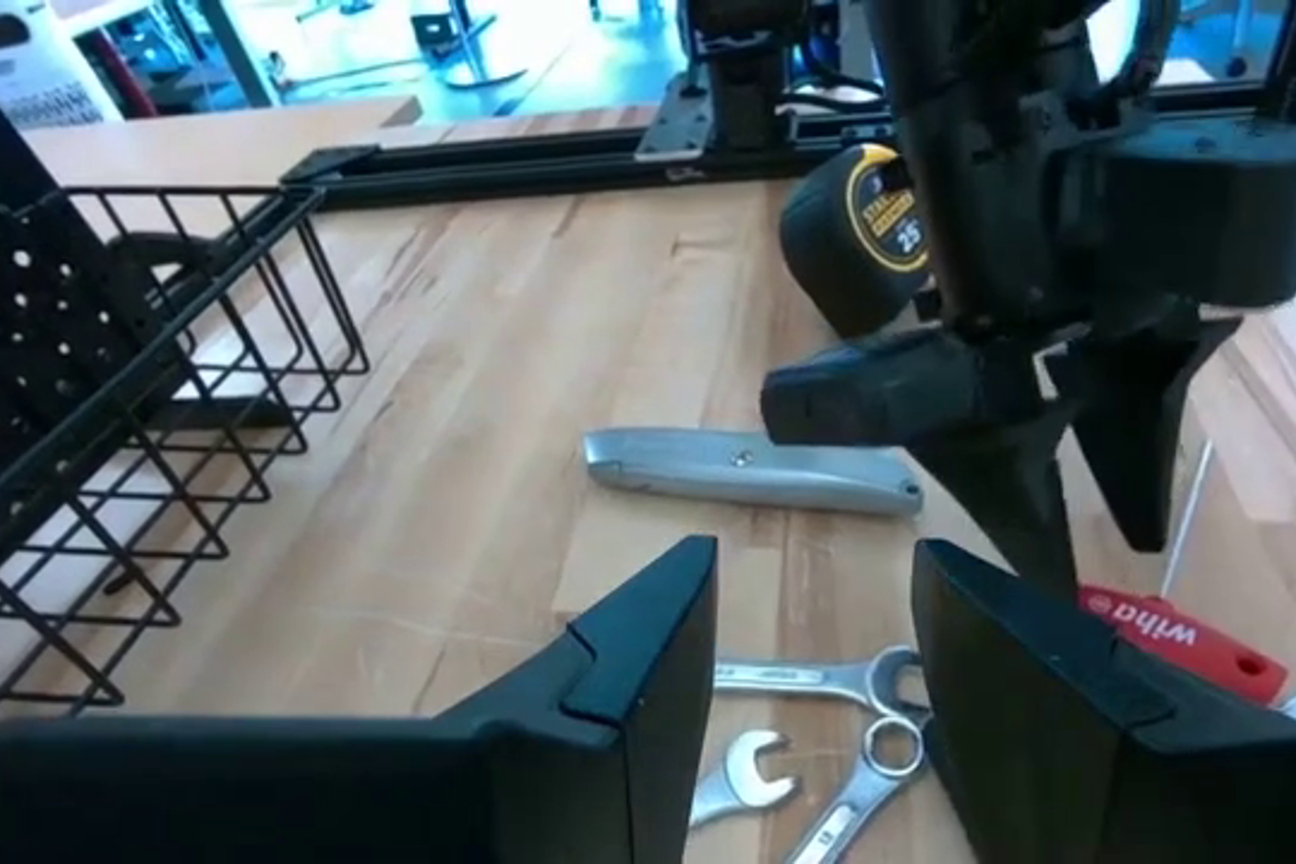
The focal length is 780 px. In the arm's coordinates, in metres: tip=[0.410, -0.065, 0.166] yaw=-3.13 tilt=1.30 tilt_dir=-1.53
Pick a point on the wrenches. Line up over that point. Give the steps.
Wrenches: at (745, 781)
Where the gripper would land: below the picture
Gap right in the picture ≈ -0.025 m
Gap up in the picture ≈ 0.053 m
Picture right, in the arm's axes = (cos(yaw), sin(yaw)) = (cos(-3.13), sin(-3.13)) = (-1.000, -0.012)
Picture up, in the arm's axes = (-sin(yaw), cos(yaw)) = (0.012, -1.000)
Move = gap right × picture right + gap up × picture up = -0.025 × (-1.000, -0.012) + 0.053 × (0.012, -1.000) = (0.026, -0.053) m
Goal = tip + move = (0.410, -0.065) + (0.026, -0.053) = (0.436, -0.118) m
Length of the move = √(0.026² + (-0.053)²) = 0.059 m
Lined up before moving (within 0.02 m)? 0.059 ≥ 0.02, so no
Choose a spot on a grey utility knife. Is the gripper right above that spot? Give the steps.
Grey utility knife: at (750, 469)
Where the gripper would land: below the picture
Gap right in the picture ≈ -0.021 m
Gap up in the picture ≈ 0.172 m
Picture right, in the arm's axes = (cos(yaw), sin(yaw)) = (cos(-3.13), sin(-3.13)) = (-1.000, -0.012)
Picture up, in the arm's axes = (-sin(yaw), cos(yaw)) = (0.012, -1.000)
Move = gap right × picture right + gap up × picture up = -0.021 × (-1.000, -0.012) + 0.172 × (0.012, -1.000) = (0.023, -0.172) m
Goal = tip + move = (0.410, -0.065) + (0.023, -0.172) = (0.433, -0.237) m
Length of the move = √(0.023² + (-0.172)²) = 0.174 m
Lined up (within 0.02 m)? 0.174 ≥ 0.02, so no
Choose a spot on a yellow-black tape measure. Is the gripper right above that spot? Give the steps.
Yellow-black tape measure: at (867, 217)
Where the gripper would land: below the picture
Gap right in the picture ≈ 0.041 m
Gap up in the picture ≈ 0.285 m
Picture right, in the arm's axes = (cos(yaw), sin(yaw)) = (cos(-3.13), sin(-3.13)) = (-1.000, -0.012)
Picture up, in the arm's axes = (-sin(yaw), cos(yaw)) = (0.012, -1.000)
Move = gap right × picture right + gap up × picture up = 0.041 × (-1.000, -0.012) + 0.285 × (0.012, -1.000) = (-0.038, -0.285) m
Goal = tip + move = (0.410, -0.065) + (-0.038, -0.285) = (0.372, -0.350) m
Length of the move = √((-0.038)² + (-0.285)²) = 0.288 m
Lined up (within 0.02 m)? 0.288 ≥ 0.02, so no
